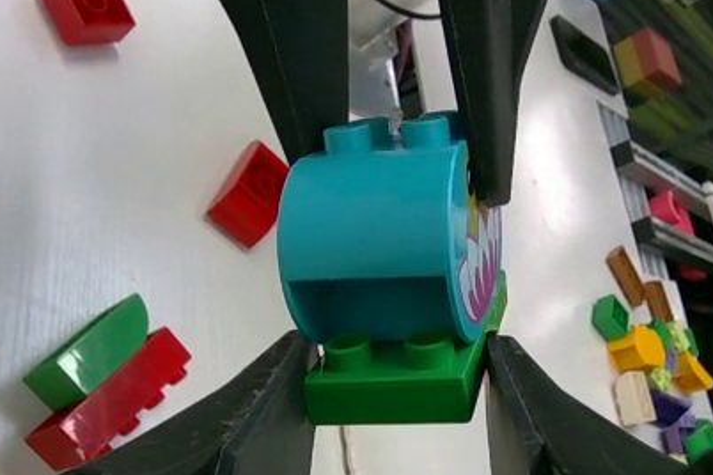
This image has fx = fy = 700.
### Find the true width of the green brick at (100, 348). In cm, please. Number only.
2.0

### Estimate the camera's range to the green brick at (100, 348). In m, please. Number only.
0.282

